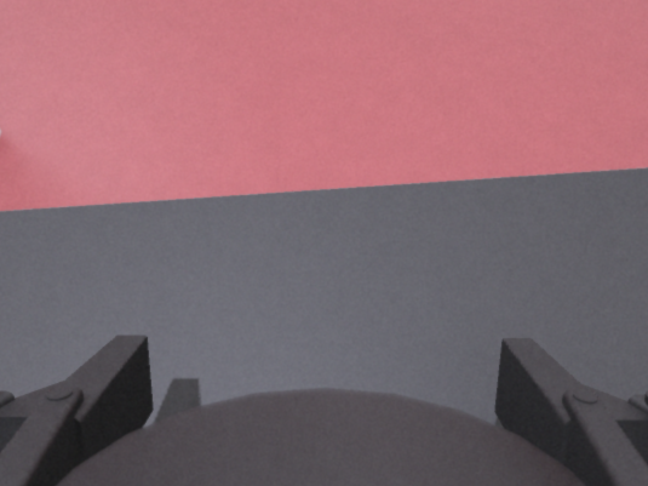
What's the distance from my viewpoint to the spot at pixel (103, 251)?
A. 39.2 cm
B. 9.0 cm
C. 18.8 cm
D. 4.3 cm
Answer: C. 18.8 cm
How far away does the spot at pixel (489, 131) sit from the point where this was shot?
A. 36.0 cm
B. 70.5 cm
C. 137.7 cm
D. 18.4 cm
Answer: C. 137.7 cm
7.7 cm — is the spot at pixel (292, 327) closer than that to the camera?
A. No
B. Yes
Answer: A. No
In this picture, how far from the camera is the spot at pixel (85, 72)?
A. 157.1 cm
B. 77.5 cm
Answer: A. 157.1 cm
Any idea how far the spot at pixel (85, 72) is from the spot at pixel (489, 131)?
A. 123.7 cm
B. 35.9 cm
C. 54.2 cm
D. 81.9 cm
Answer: A. 123.7 cm
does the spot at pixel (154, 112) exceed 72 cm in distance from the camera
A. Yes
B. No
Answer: A. Yes
